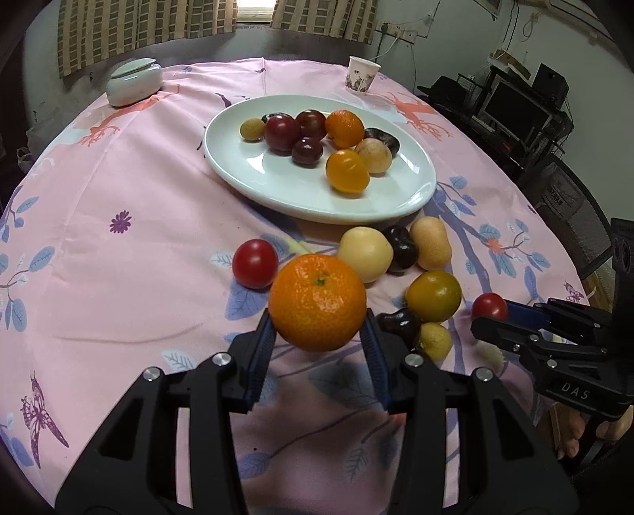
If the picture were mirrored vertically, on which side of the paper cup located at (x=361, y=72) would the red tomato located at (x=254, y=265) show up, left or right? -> Left
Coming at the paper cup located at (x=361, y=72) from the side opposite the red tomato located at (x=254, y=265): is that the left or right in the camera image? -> Right
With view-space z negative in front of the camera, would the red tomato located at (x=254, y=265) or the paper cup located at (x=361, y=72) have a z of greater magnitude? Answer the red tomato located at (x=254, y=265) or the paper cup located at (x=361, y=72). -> The paper cup
